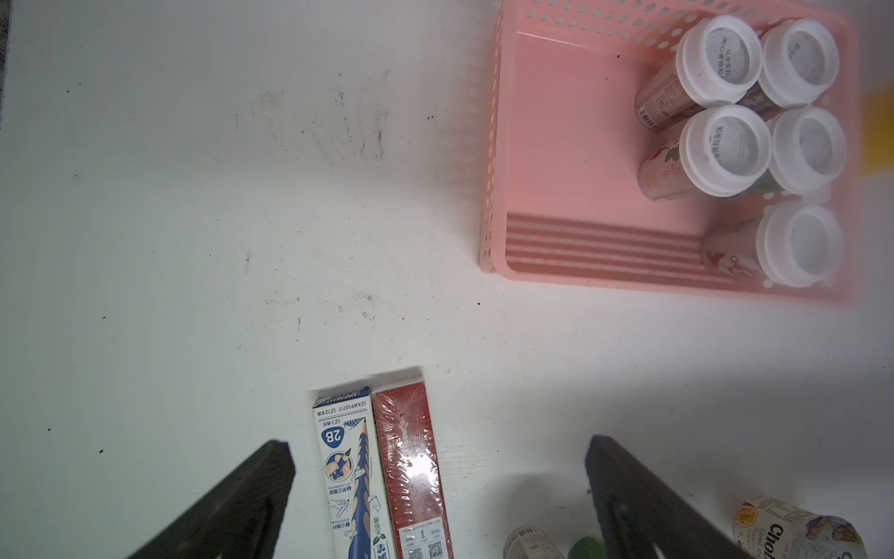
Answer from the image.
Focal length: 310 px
Report the horizontal and vertical correction that brings the gripper in line with the Chobani cup at (797, 532). (Unit: mm) No need to be exact.
Answer:
Right 329 millimeters / down 241 millimeters.
how much further forward from fingertips to the Chobani cup at (797, 532)
(Unit: mm) No need to be exact.
Answer:
About 95 millimeters.
